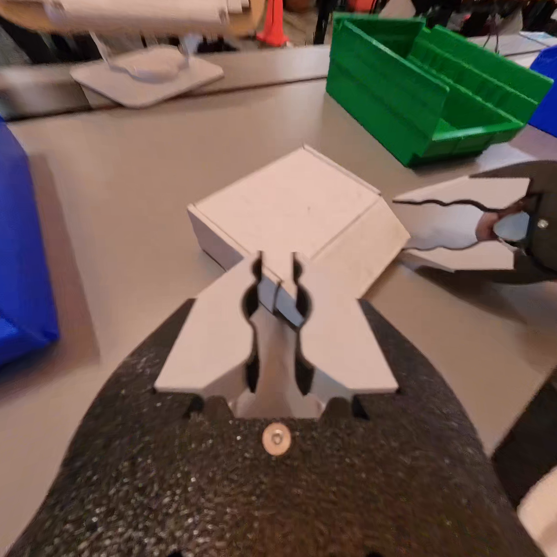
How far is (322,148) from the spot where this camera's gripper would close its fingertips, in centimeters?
29.4

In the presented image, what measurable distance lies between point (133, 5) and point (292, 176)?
1.018ft

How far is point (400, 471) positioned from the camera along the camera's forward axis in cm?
4.5

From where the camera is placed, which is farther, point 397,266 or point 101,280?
point 397,266

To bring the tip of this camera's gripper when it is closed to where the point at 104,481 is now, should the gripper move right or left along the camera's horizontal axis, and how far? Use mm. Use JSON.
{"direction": "left", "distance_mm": 33}

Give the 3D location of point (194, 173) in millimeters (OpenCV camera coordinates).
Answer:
(-109, -136, 303)

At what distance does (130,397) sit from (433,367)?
86mm

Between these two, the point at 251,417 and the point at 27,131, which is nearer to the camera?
the point at 251,417

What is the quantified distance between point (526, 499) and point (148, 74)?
73.4 centimetres

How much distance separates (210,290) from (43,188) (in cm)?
30.3

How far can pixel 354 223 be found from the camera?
21.1 centimetres

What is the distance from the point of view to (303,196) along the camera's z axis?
0.22 meters

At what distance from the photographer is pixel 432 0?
231.1 cm

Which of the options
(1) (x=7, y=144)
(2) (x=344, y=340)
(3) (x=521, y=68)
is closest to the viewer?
(2) (x=344, y=340)

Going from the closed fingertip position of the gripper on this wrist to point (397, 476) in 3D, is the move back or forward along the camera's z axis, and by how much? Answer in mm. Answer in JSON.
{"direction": "back", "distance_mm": 108}

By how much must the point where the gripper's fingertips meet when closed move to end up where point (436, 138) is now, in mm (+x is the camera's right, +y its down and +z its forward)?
(213, -174, 162)

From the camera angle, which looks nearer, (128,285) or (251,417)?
(251,417)

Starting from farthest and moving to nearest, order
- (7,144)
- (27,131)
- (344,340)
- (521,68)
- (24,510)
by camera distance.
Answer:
(521,68) > (27,131) > (7,144) > (24,510) > (344,340)

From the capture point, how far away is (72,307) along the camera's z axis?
19.8 cm

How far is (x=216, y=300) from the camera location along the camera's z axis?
0.10 meters

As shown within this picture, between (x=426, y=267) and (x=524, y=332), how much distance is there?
0.345 feet

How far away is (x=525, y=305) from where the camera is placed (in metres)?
0.25

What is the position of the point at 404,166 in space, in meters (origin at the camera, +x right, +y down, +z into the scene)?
(0.196, -0.175, 0.365)

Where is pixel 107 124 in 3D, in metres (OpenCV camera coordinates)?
(-0.247, -0.224, 0.338)

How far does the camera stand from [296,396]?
0.18 m

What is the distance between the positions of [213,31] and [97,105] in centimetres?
20.7

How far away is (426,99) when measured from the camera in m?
0.30
